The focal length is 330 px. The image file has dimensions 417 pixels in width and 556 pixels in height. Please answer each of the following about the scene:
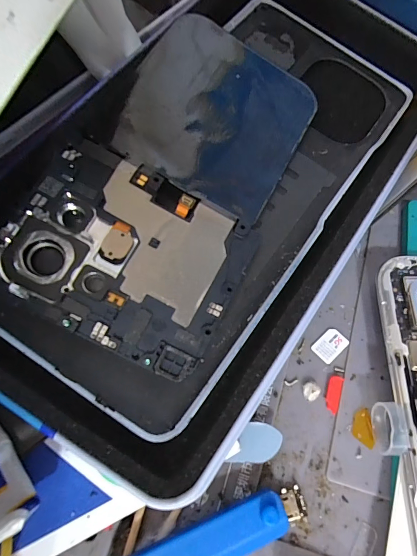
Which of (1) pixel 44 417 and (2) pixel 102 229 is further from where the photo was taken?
(2) pixel 102 229

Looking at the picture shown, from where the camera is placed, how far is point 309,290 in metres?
0.10

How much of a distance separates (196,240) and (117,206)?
2.6 centimetres

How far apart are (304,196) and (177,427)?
0.283 ft

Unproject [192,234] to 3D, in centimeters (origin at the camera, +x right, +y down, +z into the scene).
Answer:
(-0.4, -1.2, 10.4)

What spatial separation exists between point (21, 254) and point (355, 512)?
0.411ft

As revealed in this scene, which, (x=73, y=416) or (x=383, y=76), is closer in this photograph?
(x=73, y=416)

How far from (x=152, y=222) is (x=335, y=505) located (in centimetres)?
10.4

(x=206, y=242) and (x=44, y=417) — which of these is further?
(x=206, y=242)

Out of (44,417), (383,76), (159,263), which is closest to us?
(44,417)

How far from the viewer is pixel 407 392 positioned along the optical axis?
0.09 m

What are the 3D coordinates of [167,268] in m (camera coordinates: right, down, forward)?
(-0.012, -0.002, 0.101)

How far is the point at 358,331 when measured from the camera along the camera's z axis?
117 millimetres

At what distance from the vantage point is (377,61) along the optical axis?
0.14 meters

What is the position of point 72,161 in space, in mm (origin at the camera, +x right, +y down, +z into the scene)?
(-40, -33, 108)

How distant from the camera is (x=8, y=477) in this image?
0.08 m

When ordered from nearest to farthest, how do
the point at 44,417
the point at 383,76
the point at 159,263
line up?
the point at 44,417 → the point at 159,263 → the point at 383,76

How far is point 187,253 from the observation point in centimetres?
10.3

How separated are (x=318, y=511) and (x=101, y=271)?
3.87 inches

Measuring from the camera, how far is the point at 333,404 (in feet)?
0.34

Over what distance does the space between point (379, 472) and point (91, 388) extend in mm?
92

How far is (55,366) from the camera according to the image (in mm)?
93

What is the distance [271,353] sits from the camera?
87 millimetres
